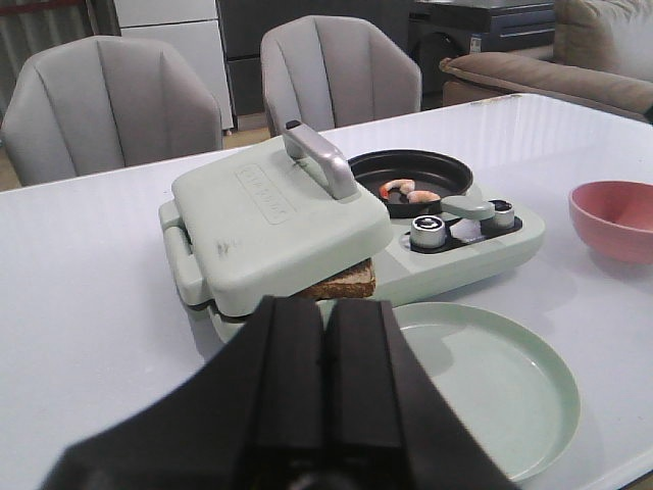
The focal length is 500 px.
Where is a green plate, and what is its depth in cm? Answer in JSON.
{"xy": [506, 383], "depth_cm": 40.3}
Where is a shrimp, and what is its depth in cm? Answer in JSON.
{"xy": [404, 184], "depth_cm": 60.4}
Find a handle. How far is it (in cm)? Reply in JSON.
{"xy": [302, 142], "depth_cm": 48.3}
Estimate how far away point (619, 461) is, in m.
0.346
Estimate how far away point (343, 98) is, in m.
1.480
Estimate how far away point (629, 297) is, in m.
0.499
